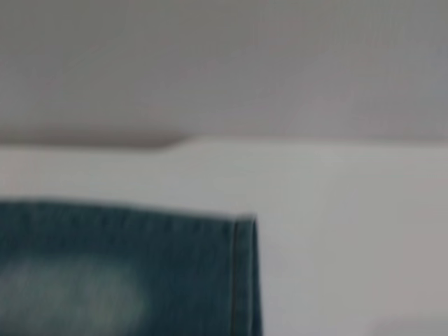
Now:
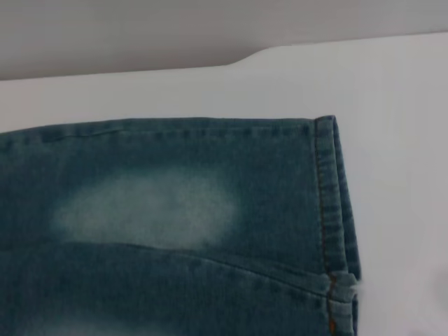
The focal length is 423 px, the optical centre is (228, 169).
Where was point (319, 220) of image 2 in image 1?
[229, 325]
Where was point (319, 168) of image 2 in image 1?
[235, 269]
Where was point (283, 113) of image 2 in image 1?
[205, 208]
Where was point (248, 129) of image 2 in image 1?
[169, 223]
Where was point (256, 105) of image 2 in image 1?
[181, 197]
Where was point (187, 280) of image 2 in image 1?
out of view
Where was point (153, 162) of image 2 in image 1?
[65, 248]
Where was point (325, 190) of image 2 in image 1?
[238, 293]
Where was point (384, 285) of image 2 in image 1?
out of view
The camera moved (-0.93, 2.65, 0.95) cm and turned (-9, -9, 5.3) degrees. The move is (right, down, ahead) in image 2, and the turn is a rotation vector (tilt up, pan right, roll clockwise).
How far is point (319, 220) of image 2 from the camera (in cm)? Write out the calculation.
Match in image 1: (229, 325)
Lens distortion: small
Without the rotation = (229, 325) rotated by (9, 9, -5.3) degrees = (306, 251)
Disparity in y = 251 - 220 = 31 px
Pixels from centre = 251 - 169 = 82 px
Depth = (focal length * move down - pixels from centre * move ahead) / disparity = (423 * 2.65 - 82 * 0.95) / 31 = (1120.95 - 77.9) / 31 = 1043.05 / 31 = 33.6 cm
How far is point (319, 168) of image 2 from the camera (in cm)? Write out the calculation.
Match in image 1: (235, 269)
Lens distortion: small
Without the rotation = (235, 269) rotated by (9, 9, -5.3) degrees = (307, 198)
Disparity in y = 198 - 168 = 30 px
Pixels from centre = 198 - 169 = 29 px
Depth = (focal length * move down - pixels from centre * move ahead) / disparity = (423 * 2.65 - 29 * 0.95) / 30 = (1120.95 - 27.55) / 30 = 1093.4 / 30 = 36.4 cm
